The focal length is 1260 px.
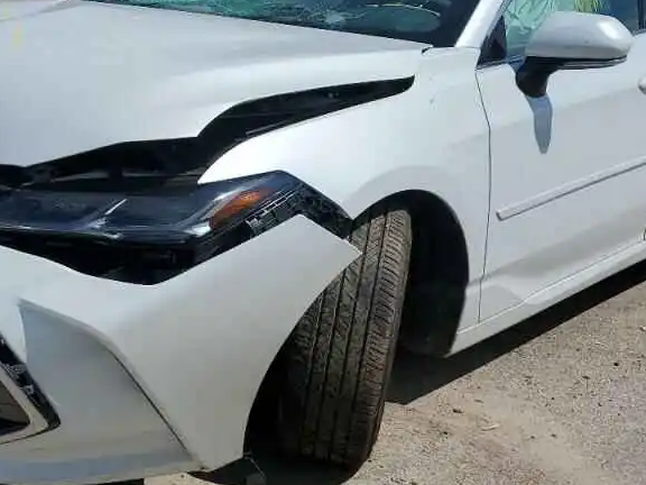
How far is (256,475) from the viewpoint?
341cm

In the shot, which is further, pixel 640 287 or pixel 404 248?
pixel 640 287

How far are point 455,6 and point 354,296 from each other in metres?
1.08

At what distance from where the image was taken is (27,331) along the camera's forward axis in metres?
2.71

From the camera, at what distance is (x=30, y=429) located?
9.19ft

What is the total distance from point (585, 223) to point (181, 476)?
1649 millimetres

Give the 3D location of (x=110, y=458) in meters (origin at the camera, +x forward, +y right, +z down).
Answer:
(2.89, -0.49, 0.50)

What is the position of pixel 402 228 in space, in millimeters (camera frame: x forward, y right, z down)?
(3351, 207, -37)

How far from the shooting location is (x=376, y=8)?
3861 mm

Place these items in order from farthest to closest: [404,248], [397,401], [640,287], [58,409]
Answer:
[640,287] → [397,401] → [404,248] → [58,409]

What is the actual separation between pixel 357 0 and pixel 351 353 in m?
1.27

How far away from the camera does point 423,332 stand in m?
3.77

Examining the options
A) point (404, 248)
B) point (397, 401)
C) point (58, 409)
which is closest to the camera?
point (58, 409)

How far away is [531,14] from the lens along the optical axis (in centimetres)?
401

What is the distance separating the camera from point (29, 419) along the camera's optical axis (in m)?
2.78

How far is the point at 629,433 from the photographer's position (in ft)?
13.1

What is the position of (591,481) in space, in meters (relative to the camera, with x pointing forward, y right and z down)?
(3.66, 0.76, 0.68)

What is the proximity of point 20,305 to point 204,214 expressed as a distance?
18.0 inches

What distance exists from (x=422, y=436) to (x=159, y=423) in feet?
3.84

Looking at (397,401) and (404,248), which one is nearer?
(404,248)

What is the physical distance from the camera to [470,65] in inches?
143

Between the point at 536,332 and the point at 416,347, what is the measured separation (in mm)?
1104

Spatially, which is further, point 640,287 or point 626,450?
point 640,287
